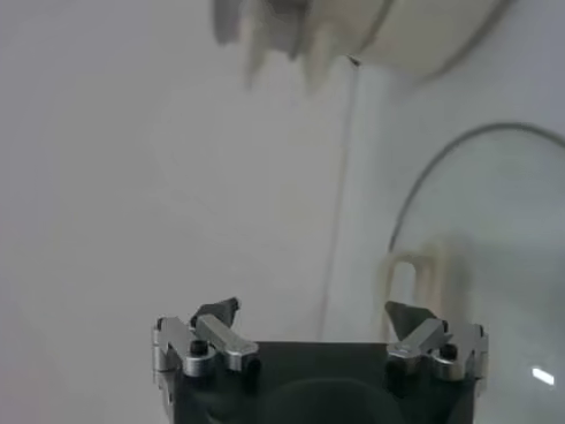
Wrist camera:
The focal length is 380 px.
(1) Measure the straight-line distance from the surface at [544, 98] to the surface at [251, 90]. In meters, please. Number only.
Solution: 0.488
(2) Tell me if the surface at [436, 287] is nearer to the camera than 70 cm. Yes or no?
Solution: yes
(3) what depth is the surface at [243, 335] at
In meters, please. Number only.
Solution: 0.656
